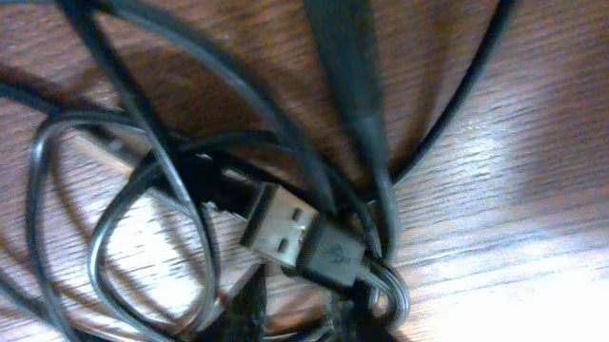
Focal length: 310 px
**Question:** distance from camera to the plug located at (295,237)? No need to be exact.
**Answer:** about 0.07 m

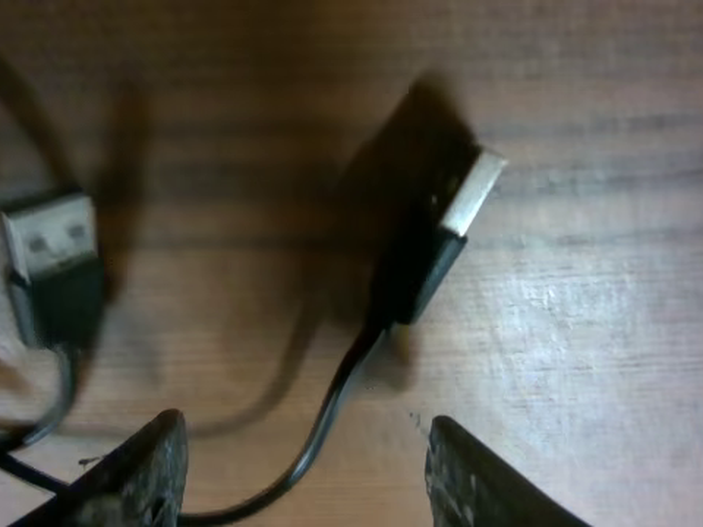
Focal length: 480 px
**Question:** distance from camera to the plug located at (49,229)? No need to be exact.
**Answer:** about 0.08 m

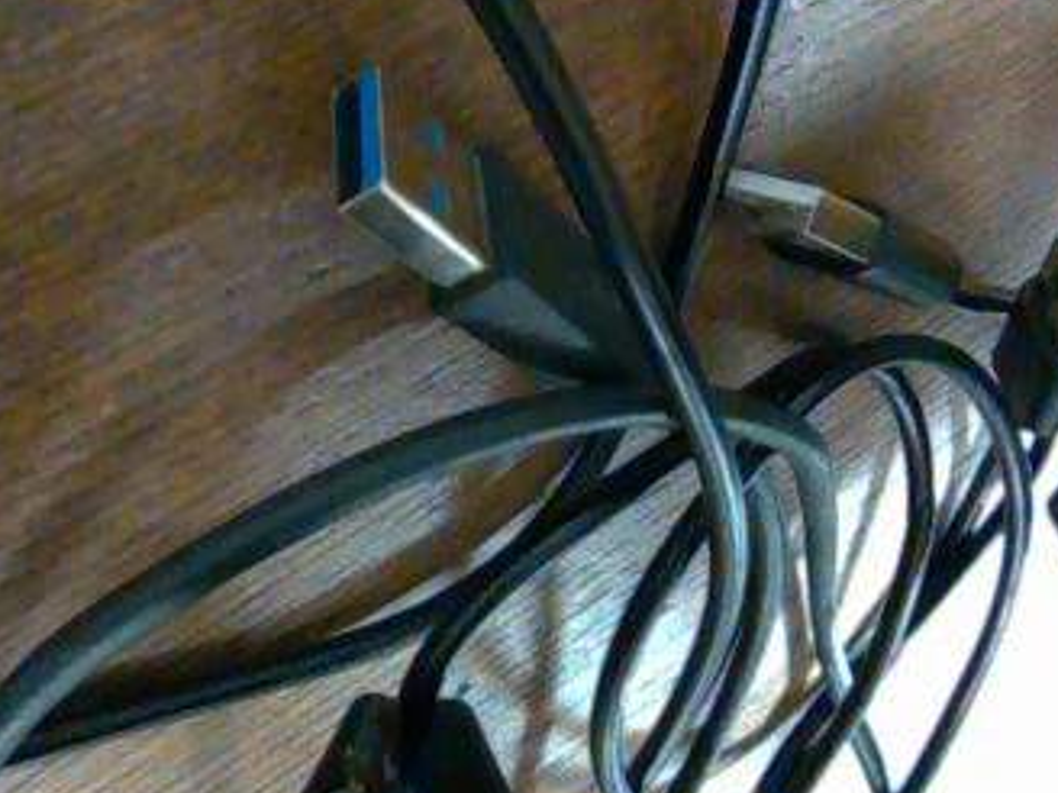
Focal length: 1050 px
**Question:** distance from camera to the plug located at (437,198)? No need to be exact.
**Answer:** about 0.08 m

